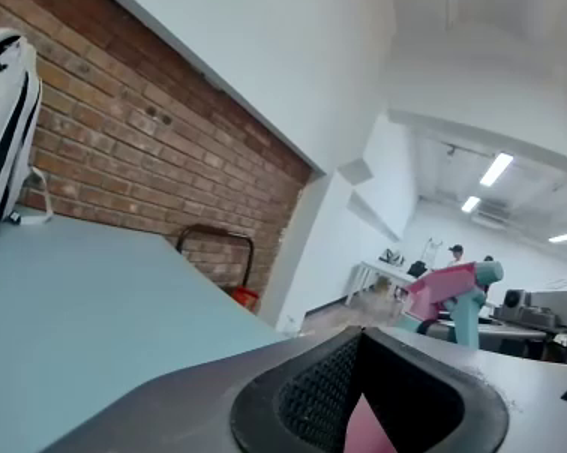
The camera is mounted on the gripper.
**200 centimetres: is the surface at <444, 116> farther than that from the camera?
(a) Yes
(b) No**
(b) No

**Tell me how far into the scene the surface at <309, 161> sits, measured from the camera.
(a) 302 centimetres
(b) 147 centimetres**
(b) 147 centimetres

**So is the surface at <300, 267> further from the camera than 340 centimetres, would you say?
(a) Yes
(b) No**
(b) No

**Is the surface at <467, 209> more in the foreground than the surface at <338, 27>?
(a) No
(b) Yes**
(a) No

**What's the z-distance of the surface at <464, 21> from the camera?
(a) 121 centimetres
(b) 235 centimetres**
(a) 121 centimetres

